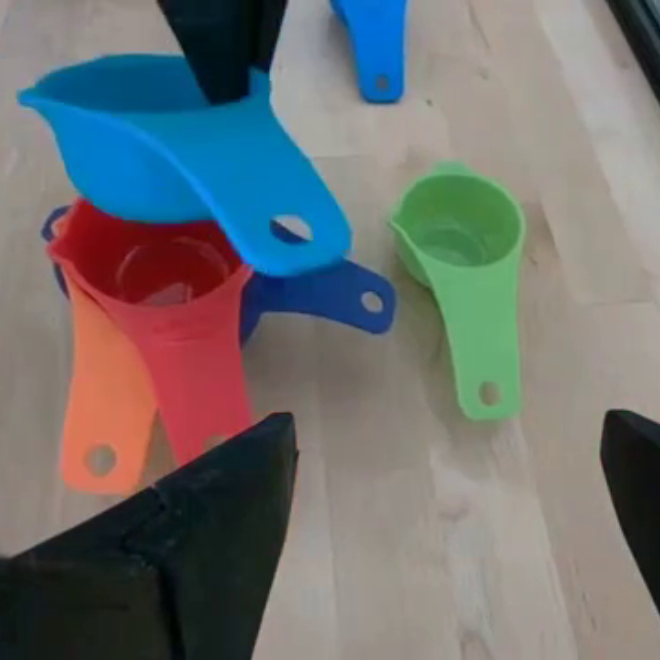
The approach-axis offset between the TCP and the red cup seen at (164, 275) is 162 millimeters.
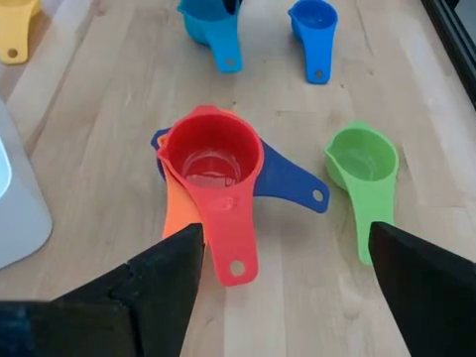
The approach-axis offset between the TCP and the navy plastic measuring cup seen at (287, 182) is 147 millimeters.
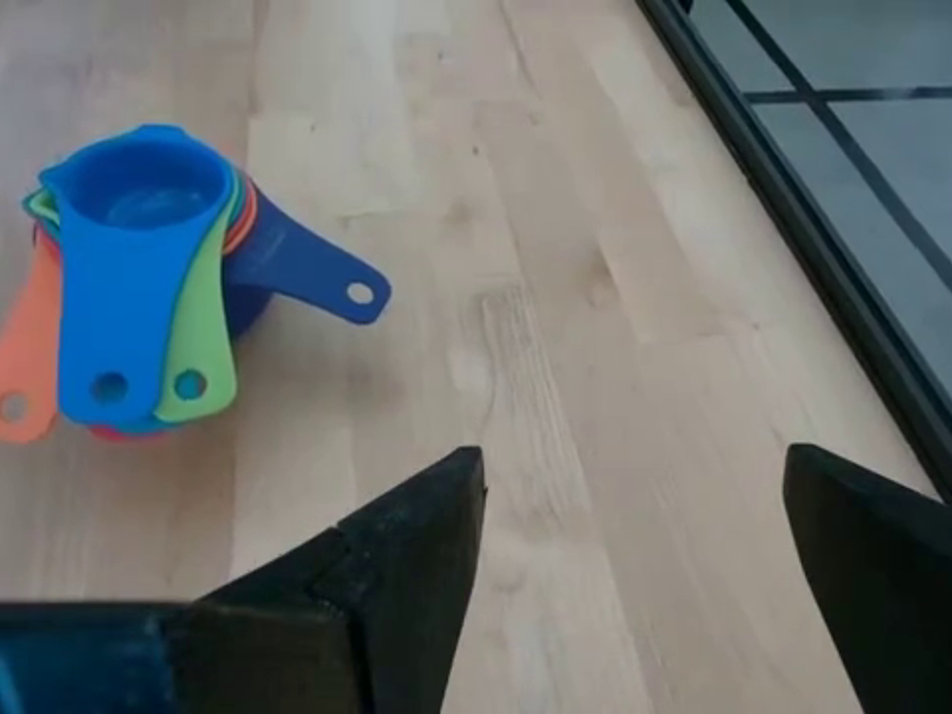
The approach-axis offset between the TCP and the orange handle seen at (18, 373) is 104 millimeters.
